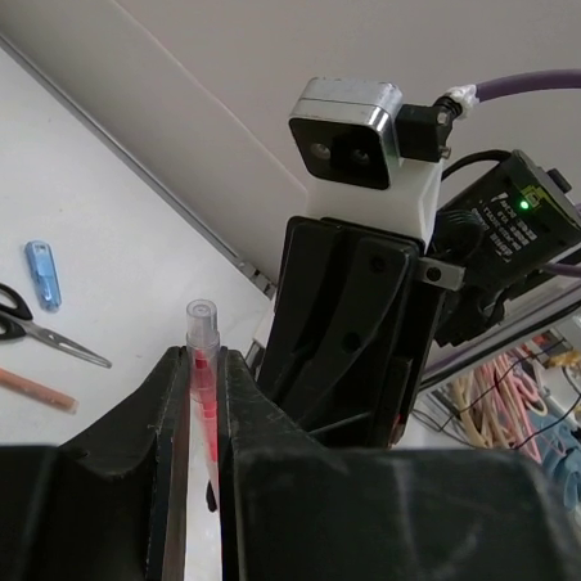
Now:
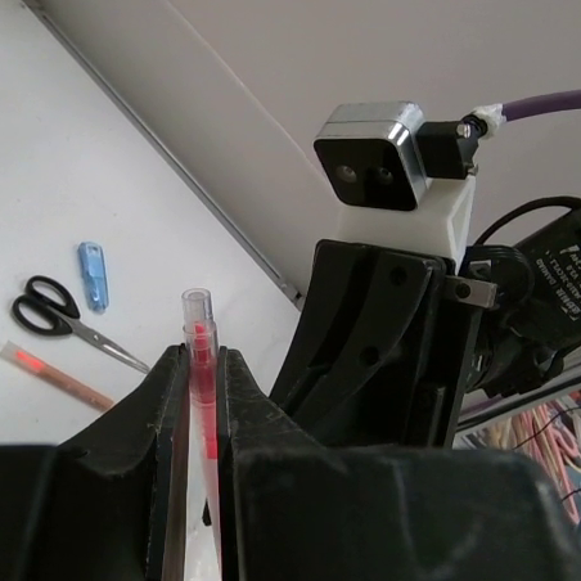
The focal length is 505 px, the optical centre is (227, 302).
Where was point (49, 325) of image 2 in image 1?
[1, 330]
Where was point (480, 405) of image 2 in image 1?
[441, 362]
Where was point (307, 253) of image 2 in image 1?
[267, 230]
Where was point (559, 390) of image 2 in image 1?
[517, 338]
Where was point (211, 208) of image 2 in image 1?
[161, 194]
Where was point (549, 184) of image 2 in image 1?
[487, 143]
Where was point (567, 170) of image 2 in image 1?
[503, 128]
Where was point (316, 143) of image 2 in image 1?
moved
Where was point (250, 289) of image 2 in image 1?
[207, 272]
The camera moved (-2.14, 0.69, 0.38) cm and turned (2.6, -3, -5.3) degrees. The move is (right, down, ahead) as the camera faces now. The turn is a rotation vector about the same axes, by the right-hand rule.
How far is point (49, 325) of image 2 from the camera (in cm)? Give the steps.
Same point in image 1: (1, 330)
Lens distortion: small
Without the rotation = (1, 330) rotated by (-2.6, 3, 5.3) degrees = (29, 333)
Parallax in x = 29 - 49 = -20 px
Pixels from centre = 29 - 227 = -198 px
Depth = (focal length · move right - pixels from centre · move ahead) / parallax = (505 · (-2.14) - (-198) · 0.38) / (-20) = (-1080.7 - (-75.24)) / (-20) = -1005.46 / (-20) = 50.3 cm
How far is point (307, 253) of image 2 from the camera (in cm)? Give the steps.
Same point in image 1: (267, 230)
Lens distortion: small
Without the rotation = (267, 230) rotated by (-2.6, 3, 5.3) degrees = (299, 258)
Parallax in x = 299 - 307 = -8 px, too small to triangulate
Depth ≈ 83.2 cm
